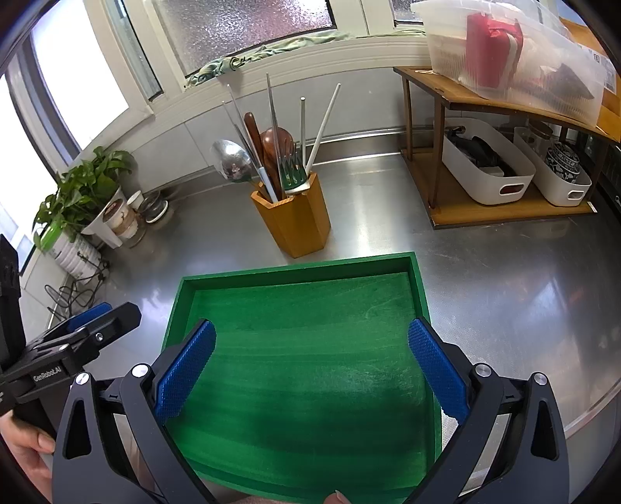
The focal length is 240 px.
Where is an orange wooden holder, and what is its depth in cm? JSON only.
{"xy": [299, 225], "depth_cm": 29.9}
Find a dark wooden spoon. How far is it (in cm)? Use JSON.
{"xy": [276, 144], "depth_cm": 27.3}
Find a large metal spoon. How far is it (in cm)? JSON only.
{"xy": [232, 161], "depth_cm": 27.1}
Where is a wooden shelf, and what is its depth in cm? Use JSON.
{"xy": [501, 207], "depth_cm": 29.3}
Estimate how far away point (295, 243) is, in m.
0.322
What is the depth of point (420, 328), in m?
0.095
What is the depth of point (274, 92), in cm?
37.6
